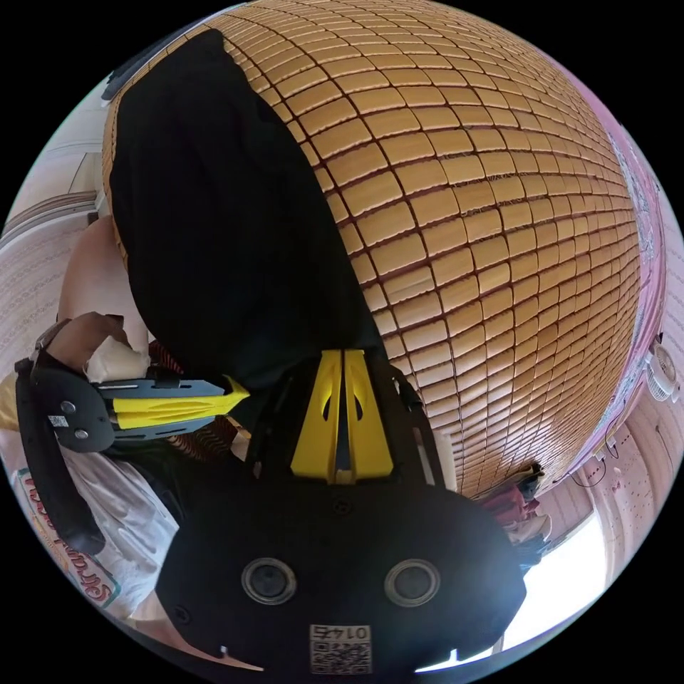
the point at [203, 288] distance from lens (m)	0.158
larger camera distance the point at [395, 214] or the point at [464, 481]	point at [464, 481]
the point at [277, 445] vs the point at [482, 338] nearer	point at [277, 445]
